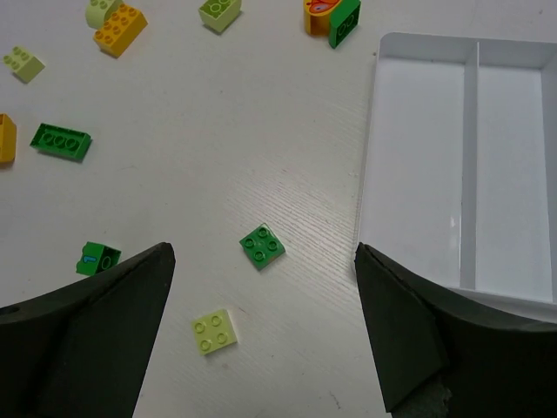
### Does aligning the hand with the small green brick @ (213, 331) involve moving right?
No

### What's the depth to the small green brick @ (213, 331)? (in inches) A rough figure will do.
12 inches or so.

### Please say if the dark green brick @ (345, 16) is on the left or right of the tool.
It's right for the dark green brick @ (345, 16).

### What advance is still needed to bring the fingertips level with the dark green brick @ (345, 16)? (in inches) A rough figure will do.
Something like 13 inches.

